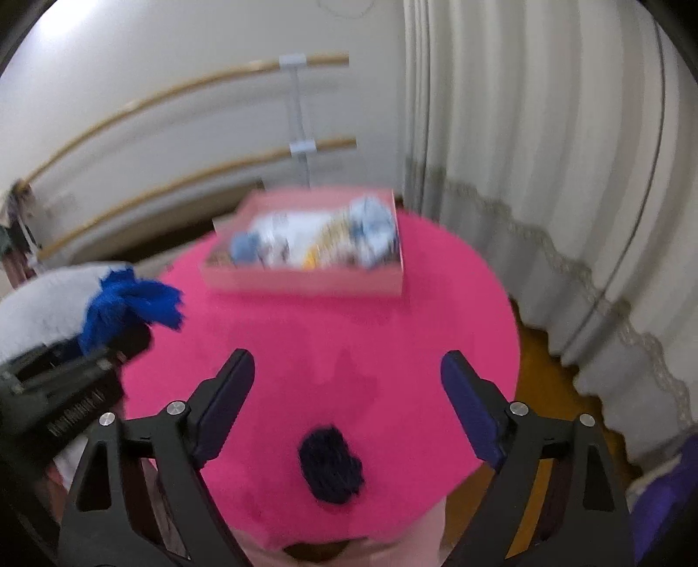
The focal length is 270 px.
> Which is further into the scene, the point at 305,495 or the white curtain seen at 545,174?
the white curtain seen at 545,174
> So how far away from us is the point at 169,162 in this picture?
about 1.04 m
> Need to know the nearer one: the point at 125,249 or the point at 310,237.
the point at 310,237
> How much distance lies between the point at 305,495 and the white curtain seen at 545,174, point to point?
about 1.11 m
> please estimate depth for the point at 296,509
about 0.15 m
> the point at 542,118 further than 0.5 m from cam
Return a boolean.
true
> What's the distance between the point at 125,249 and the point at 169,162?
about 0.51 m
